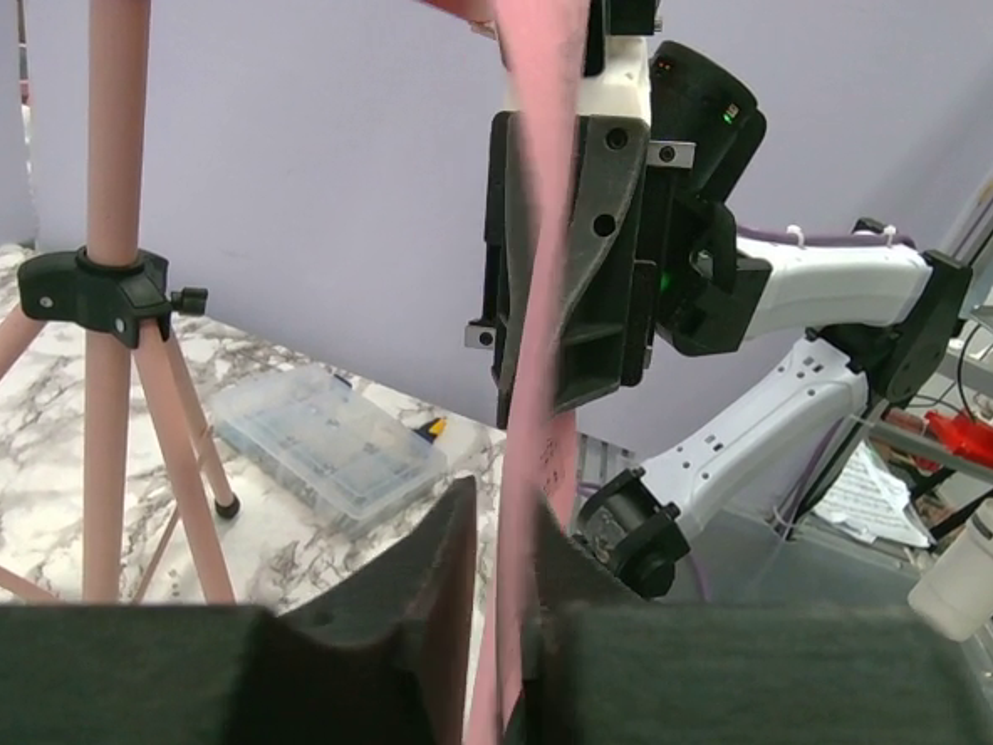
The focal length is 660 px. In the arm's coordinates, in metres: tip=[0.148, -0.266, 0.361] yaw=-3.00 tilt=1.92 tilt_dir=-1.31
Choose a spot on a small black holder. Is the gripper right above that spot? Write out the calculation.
Small black holder: at (62, 286)
Where the gripper would land: below the picture
Gap right in the picture ≈ -0.182 m
Gap up in the picture ≈ 0.148 m
Picture right, in the arm's axes = (cos(yaw), sin(yaw)) = (cos(-3.00), sin(-3.00)) = (-0.990, -0.141)
Picture up, in the arm's axes = (-sin(yaw), cos(yaw)) = (0.141, -0.990)
Move = gap right × picture right + gap up × picture up = -0.182 × (-0.990, -0.141) + 0.148 × (0.141, -0.990) = (0.201, -0.121) m
New position = tip + move = (0.148, -0.266) + (0.201, -0.121) = (0.349, -0.387) m
Length of the move = √(0.201² + (-0.121)²) = 0.235 m
Lined up (within 0.02 m)? 0.235 ≥ 0.02, so no
